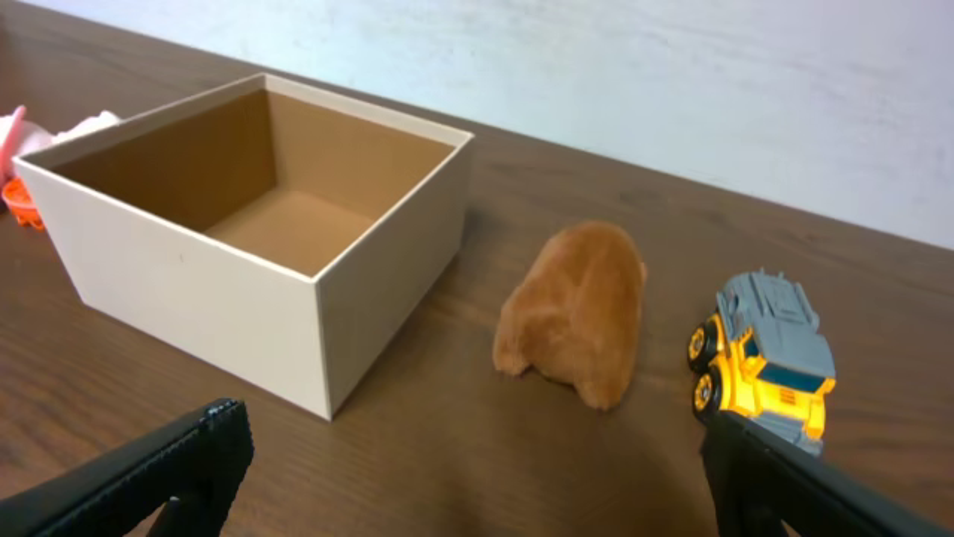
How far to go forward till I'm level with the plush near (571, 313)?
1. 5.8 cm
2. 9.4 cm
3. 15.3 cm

3.

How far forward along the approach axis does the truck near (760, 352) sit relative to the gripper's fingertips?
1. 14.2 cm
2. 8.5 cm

1.

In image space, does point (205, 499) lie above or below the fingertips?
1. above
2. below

2.

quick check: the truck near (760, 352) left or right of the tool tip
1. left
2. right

2.

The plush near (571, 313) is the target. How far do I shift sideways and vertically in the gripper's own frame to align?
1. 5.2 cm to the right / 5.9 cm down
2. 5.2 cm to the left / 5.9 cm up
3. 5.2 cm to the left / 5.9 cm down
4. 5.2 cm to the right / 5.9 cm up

1.

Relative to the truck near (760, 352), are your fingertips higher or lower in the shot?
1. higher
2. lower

2.

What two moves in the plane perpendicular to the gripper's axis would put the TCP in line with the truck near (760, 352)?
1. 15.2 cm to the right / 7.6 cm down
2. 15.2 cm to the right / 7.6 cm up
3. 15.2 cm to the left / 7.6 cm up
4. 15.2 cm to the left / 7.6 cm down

1.

